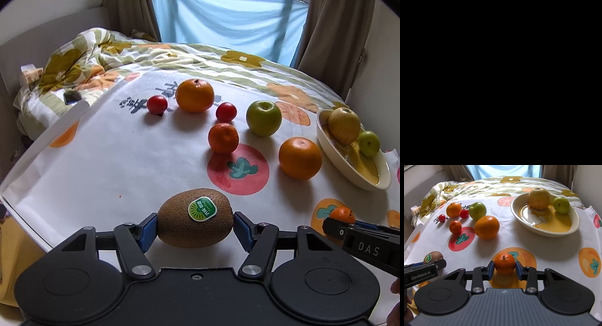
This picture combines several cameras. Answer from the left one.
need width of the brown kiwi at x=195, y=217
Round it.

I'd estimate 6 cm.

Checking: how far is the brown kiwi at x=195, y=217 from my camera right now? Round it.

It's about 13 cm away.

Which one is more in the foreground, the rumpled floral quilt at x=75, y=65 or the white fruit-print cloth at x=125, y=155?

The white fruit-print cloth, by the look of it.

